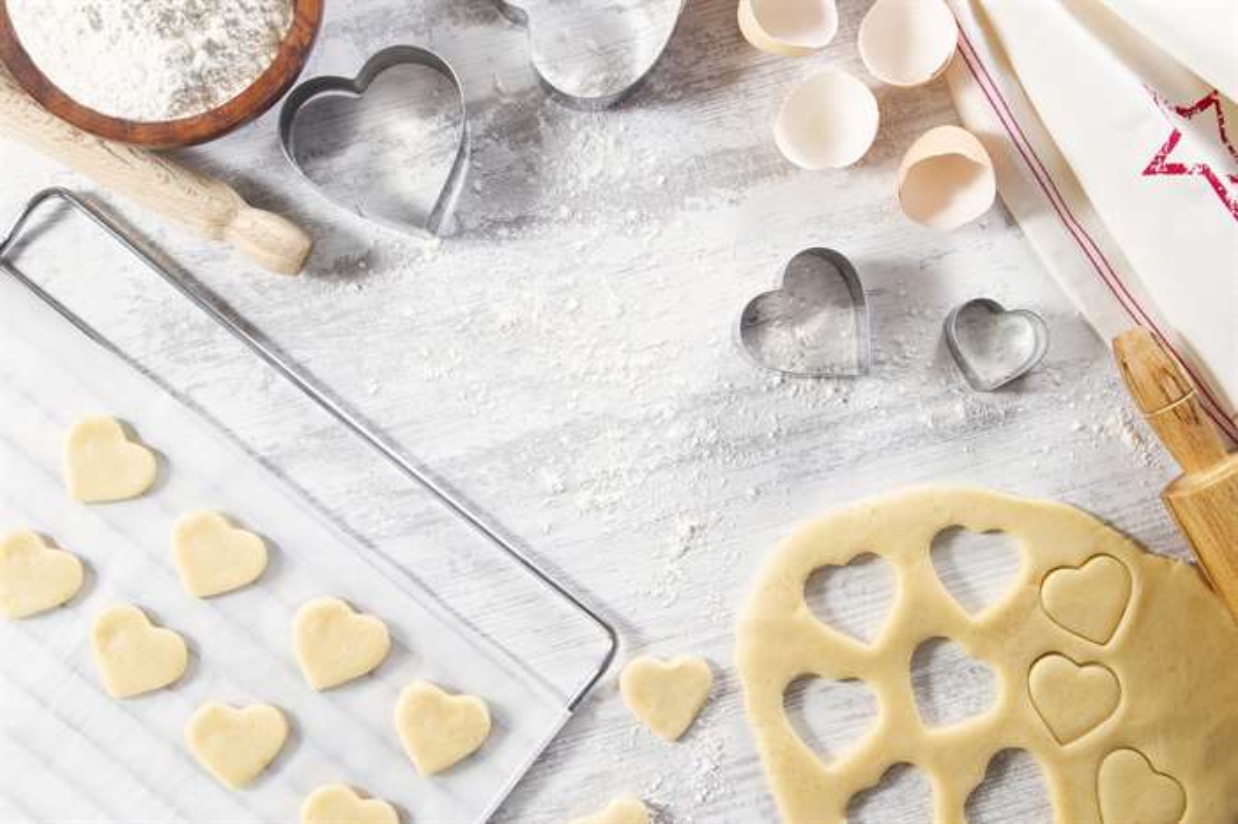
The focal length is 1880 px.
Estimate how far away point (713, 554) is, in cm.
81.0
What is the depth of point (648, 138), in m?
0.812
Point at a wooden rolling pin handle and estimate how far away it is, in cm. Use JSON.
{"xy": [1168, 402], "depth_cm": 77.4}
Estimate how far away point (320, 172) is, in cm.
80.2
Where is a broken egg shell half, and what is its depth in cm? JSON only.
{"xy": [826, 121], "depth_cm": 80.5}
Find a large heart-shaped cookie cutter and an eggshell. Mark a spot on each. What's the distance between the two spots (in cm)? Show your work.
Large heart-shaped cookie cutter: at (358, 91), depth ~ 80.0 cm
Eggshell: at (947, 179), depth ~ 80.3 cm
Offset in the image plane ~ 25.4 cm
Depth offset = 80.3 - 80.0 = 0.3 cm
Total distance = sqrt(offset in the image plane**2 + depth offset**2) = sqrt(25.4**2 + 0.3**2) = 25.4 cm
